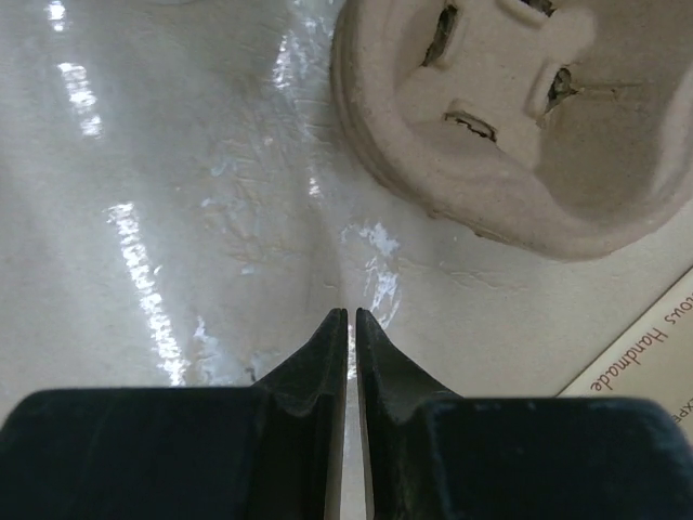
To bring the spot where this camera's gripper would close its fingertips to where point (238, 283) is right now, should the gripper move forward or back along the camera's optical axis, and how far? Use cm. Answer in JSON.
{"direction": "forward", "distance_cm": 2.1}

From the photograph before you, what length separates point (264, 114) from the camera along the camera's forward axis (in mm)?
158

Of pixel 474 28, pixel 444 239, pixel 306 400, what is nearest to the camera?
pixel 306 400

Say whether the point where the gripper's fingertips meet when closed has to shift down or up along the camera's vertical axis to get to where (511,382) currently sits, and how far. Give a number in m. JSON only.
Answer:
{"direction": "down", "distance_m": 0.038}

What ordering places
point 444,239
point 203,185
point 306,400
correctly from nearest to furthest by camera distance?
1. point 306,400
2. point 203,185
3. point 444,239

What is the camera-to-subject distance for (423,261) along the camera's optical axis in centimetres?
18.3

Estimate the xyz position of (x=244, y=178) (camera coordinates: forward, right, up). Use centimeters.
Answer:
(16.2, -4.2, 3.4)

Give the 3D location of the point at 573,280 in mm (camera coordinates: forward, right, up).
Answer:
(199, 103, -6)

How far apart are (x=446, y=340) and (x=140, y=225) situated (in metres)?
0.136

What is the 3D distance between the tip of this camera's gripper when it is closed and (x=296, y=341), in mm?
41

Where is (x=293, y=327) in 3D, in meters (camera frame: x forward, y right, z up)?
(0.178, -0.026, -0.025)

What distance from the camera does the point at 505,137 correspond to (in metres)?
0.145

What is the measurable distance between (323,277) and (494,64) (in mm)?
100

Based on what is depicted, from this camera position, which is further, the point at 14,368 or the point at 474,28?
the point at 14,368

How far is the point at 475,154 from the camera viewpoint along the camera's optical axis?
107mm

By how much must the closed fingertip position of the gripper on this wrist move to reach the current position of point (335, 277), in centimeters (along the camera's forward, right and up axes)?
(2.8, -0.7, 1.3)

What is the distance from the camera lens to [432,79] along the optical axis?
13.6 centimetres

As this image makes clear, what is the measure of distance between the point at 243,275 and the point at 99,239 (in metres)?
0.054

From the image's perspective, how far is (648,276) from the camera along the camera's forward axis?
20.6 centimetres

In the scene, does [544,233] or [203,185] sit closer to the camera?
[544,233]

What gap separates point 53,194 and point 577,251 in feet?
0.568

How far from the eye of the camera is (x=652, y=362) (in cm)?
19.3

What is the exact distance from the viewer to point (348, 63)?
95mm

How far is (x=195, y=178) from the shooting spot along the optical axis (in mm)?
159

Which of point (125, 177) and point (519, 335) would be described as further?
point (519, 335)

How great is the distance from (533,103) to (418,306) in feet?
0.298

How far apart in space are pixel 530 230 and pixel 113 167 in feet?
0.465
